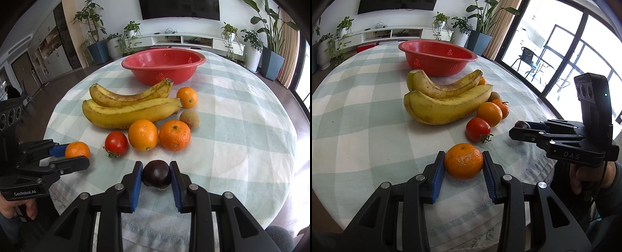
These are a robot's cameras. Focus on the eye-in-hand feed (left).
> From the camera's point of view, is the dark plum at (157, 172) more than 200 millimetres away?
A: No
B: Yes
A: No
> From the camera's point of view, is the round checked worktop at (242, 120) more than 110 millimetres away?
A: Yes
B: No
A: Yes
> From the camera's point of view, is the bananas at (132, 110) more than 400 millimetres away?
A: No
B: Yes
A: No
> From the camera's point of view, is the spot at (61, 143) more than 390 millimetres away?
A: Yes
B: No
B: No
> From the camera's point of view, is the spot at (206, 75) more than 400 millimetres away?
A: No
B: Yes
A: No
> From the camera's point of view, is the spot at (226, 67) more than 100 millimetres away?
A: No
B: Yes
B: Yes
> Does the camera see the spot at (166, 228) from a shorter distance than the spot at (65, 82)?
A: Yes
B: No
A: Yes
> what is distance of the spot at (245, 118) to the camera
A: 343 millimetres
B: 165 millimetres
B: 165 millimetres
